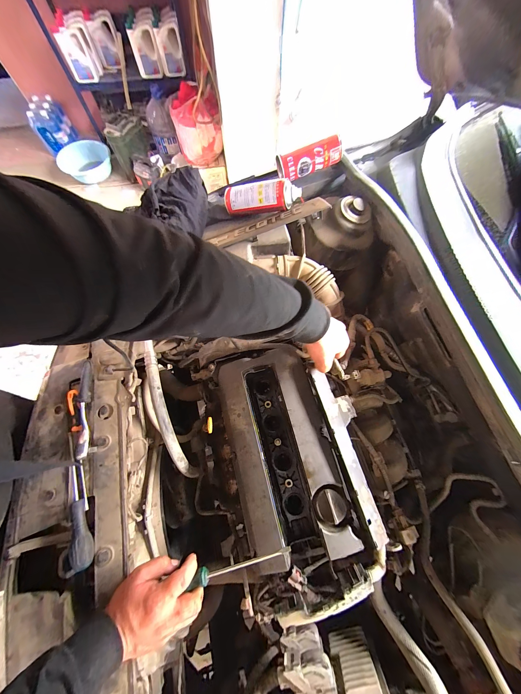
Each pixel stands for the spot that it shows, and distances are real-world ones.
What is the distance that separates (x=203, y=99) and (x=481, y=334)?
1785mm

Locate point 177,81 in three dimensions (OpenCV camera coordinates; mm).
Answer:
(-519, -1662, 1438)

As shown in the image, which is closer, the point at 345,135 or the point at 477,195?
the point at 477,195

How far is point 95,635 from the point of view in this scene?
12.93 inches

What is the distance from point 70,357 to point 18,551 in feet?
1.20

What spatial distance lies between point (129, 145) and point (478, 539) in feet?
8.40

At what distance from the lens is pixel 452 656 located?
0.40 meters

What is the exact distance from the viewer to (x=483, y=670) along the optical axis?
0.38m

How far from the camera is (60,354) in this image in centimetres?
55.8

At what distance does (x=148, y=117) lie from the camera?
1.53 m

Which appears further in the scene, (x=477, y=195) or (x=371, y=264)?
(x=371, y=264)

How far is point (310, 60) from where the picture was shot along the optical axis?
103.8 centimetres

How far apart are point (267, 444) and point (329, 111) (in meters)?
1.74

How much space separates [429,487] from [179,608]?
580 mm

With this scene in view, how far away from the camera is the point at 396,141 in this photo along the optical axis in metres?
0.61

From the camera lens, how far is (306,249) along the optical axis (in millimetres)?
628

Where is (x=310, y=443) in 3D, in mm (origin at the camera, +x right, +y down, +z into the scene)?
(102, 194, 463)

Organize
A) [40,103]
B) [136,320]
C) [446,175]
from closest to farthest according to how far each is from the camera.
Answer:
1. [136,320]
2. [446,175]
3. [40,103]

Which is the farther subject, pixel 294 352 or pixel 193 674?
pixel 193 674

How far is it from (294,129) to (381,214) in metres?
1.19

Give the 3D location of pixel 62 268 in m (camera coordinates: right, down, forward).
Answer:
(-0.144, -0.057, 0.167)

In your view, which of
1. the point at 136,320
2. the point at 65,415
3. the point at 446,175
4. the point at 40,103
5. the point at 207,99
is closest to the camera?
the point at 136,320

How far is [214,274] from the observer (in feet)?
0.83
